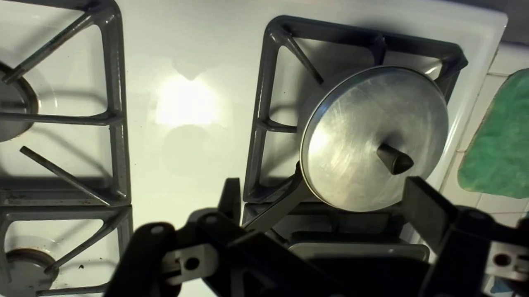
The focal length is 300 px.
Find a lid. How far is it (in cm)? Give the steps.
Location: (375, 132)
Edge pixels: (311, 190), (435, 84)
Span in the image = √((435 - 311)² + (190 - 84)²) = 163 px
Physical span ≈ 15.8 cm
Distance from the camera = focal length · physical span / span in the image = 300 · 15.8 / 163 = 29.1 cm
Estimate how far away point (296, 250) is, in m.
0.370
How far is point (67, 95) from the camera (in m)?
0.334
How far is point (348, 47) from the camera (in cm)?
36.2
